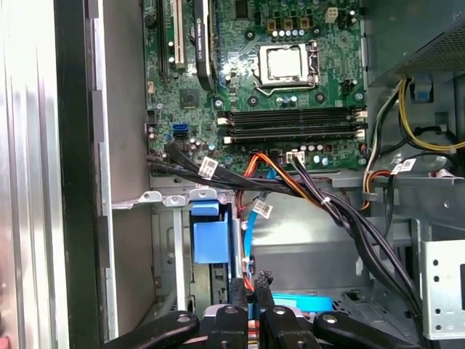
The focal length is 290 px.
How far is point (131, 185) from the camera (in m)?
0.261
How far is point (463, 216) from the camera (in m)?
0.188
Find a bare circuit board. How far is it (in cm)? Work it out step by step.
Pixel: (249, 76)
Endpoints: (147, 86), (363, 86)
Span in the image = 363 − 147 = 216 px
Real span ≈ 24.3 cm
Distance from the camera = focal length × real span ÷ span in the image = 290 × 24.3 ÷ 216 = 32.6 cm
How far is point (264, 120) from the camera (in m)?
0.313
